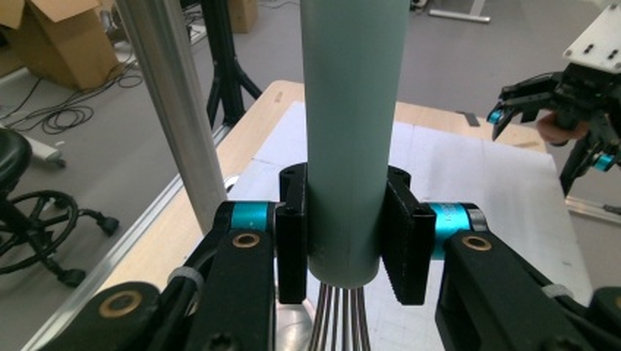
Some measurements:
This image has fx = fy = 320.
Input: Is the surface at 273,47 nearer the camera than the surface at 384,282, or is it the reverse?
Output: surface at 384,282
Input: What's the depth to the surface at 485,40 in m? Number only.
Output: 2.313
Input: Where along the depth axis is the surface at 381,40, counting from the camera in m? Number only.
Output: 0.067
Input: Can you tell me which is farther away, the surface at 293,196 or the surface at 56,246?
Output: surface at 56,246
